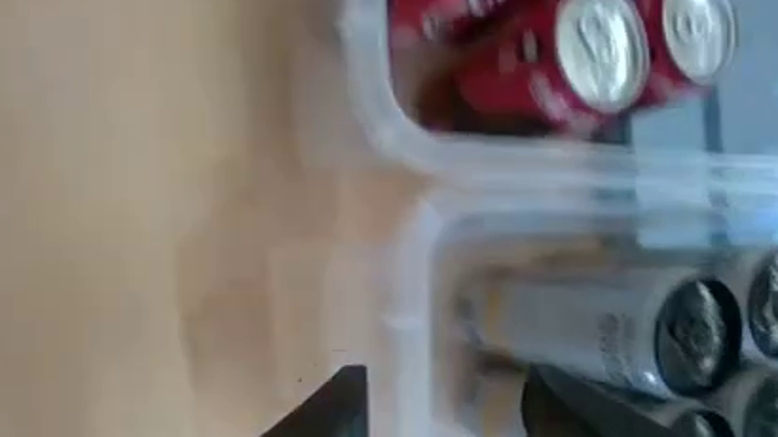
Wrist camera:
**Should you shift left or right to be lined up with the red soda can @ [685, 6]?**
right

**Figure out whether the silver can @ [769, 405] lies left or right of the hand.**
right

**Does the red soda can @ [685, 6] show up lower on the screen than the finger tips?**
no

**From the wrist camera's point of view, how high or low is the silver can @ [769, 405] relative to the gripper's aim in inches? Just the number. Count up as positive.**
-3.7

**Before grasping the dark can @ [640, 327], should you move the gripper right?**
yes

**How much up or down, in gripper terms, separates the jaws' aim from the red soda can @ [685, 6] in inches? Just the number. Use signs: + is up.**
3.3

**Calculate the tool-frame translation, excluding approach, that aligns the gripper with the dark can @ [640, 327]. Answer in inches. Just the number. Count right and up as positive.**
(3.8, -1.9)

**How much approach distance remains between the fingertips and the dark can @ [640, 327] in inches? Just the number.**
5.8

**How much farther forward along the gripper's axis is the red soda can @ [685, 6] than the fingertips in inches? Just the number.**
8.8

